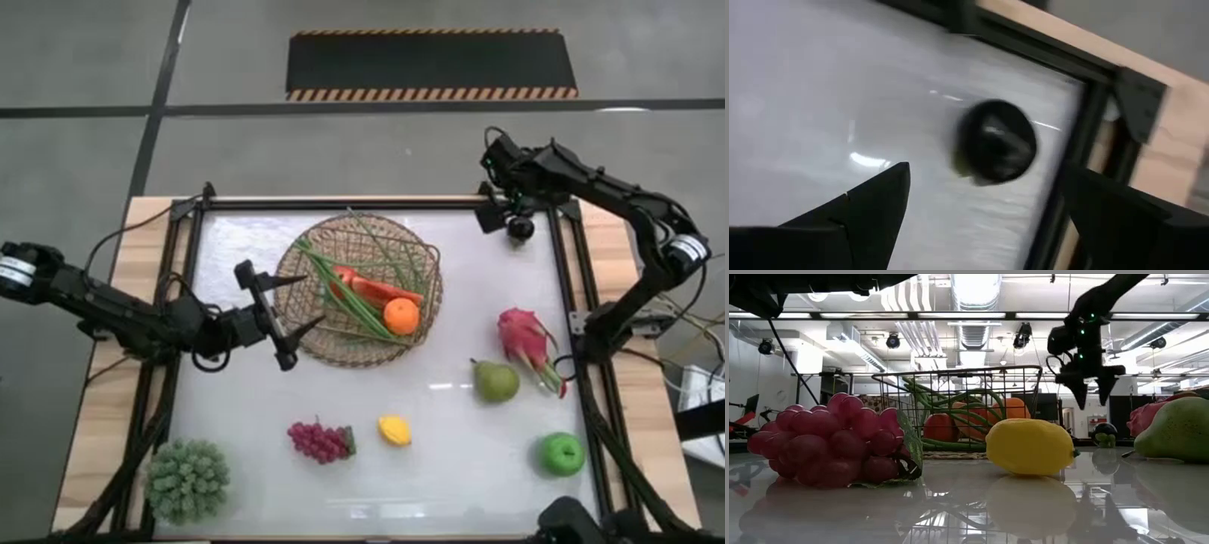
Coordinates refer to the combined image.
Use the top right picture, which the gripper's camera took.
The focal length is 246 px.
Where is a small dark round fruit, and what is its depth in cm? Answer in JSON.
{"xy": [997, 142], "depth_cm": 17.5}
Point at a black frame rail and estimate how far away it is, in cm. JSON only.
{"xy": [1081, 150], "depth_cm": 22.7}
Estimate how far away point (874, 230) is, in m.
0.07
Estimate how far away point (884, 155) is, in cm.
20.2
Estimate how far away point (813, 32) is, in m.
0.18
